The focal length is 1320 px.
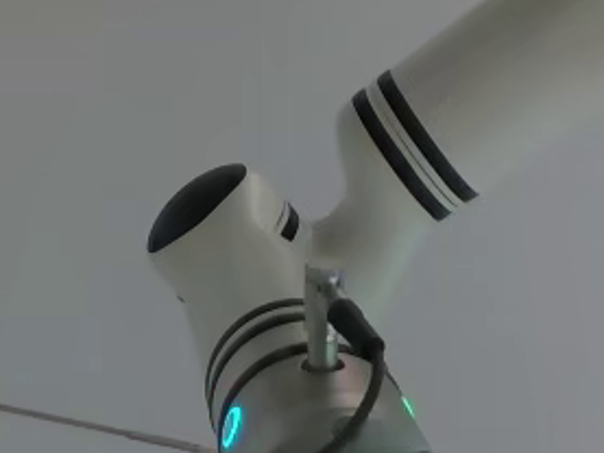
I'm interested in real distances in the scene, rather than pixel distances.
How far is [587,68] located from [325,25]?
299 mm

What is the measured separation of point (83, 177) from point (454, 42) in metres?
0.314

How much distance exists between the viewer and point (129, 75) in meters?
0.740

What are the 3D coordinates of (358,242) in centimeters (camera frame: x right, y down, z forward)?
(2.2, 0.6, 51.8)

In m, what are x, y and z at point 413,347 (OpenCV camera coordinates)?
(0.066, 0.072, 0.779)

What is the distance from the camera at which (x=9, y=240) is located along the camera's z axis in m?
0.744

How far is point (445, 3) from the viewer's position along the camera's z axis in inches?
29.76

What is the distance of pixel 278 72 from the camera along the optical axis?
29.52 inches

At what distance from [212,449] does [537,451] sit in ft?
0.647

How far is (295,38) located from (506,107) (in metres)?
0.286

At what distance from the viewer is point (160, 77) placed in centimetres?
74.2

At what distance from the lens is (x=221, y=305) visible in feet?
1.571

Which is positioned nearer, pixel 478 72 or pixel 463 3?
pixel 478 72

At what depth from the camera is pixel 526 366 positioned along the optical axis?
2.594 ft

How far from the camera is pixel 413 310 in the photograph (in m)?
0.777

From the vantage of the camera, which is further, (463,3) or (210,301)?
(463,3)

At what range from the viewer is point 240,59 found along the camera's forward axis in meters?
0.746

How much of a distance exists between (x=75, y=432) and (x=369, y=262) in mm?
310

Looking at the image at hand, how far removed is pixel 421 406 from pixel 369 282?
0.276m

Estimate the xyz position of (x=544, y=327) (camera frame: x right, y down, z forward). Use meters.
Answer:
(0.144, 0.061, 0.789)
